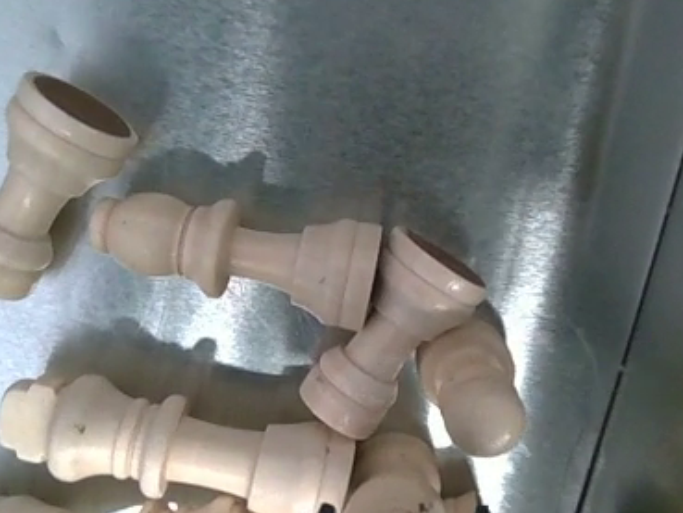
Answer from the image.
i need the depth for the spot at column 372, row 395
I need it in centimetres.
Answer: About 11.2 centimetres.
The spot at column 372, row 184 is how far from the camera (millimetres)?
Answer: About 118 millimetres.
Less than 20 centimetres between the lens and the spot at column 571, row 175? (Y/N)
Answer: Y.
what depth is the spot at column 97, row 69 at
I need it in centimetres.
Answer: About 11.6 centimetres.
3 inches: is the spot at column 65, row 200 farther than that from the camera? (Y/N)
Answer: Y.
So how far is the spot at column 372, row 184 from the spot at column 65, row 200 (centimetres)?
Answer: About 4.6 centimetres.
